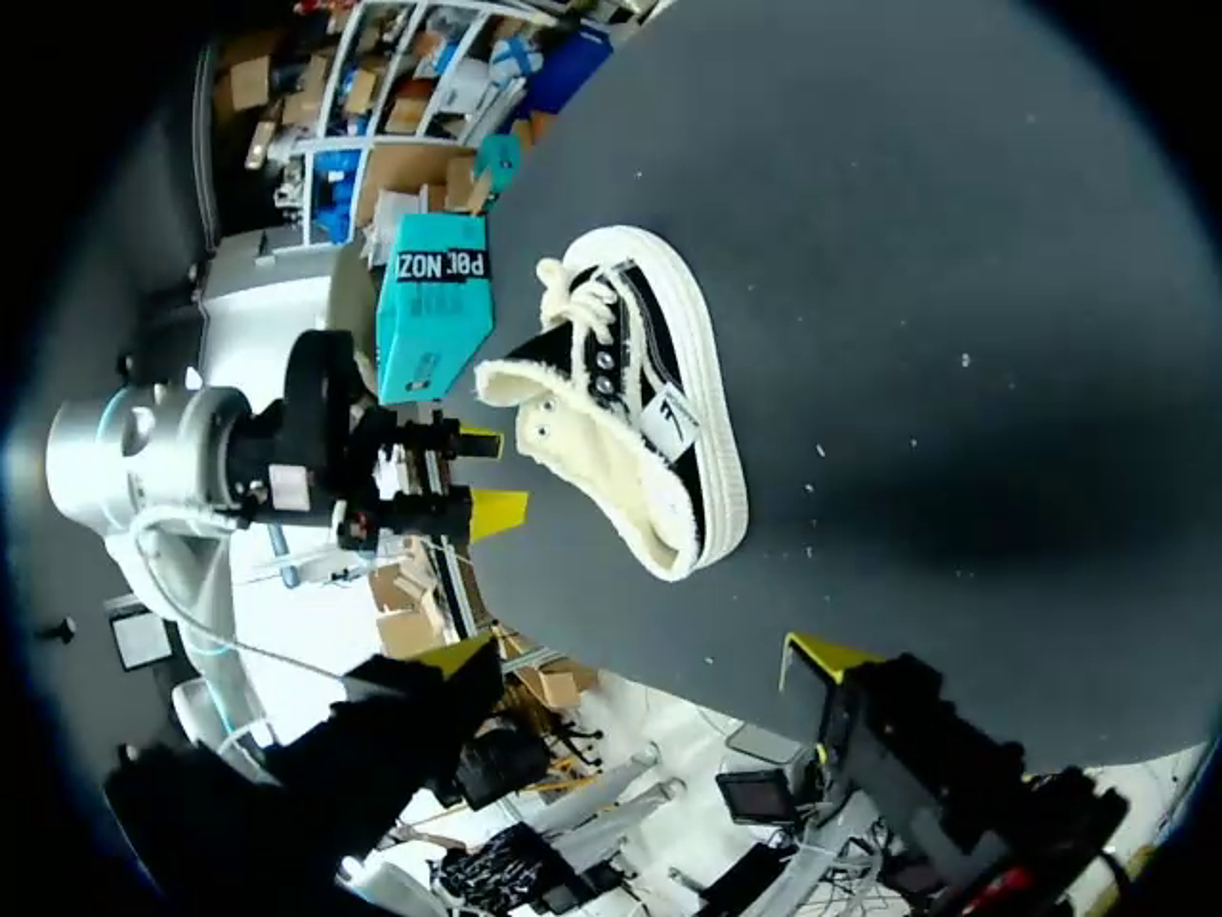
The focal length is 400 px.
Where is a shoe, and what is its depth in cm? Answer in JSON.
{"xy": [617, 396], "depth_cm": 21.1}
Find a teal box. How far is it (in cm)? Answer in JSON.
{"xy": [434, 304], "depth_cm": 45.9}
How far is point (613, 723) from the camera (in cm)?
202.8
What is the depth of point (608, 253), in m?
0.24
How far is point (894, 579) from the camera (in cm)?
18.2
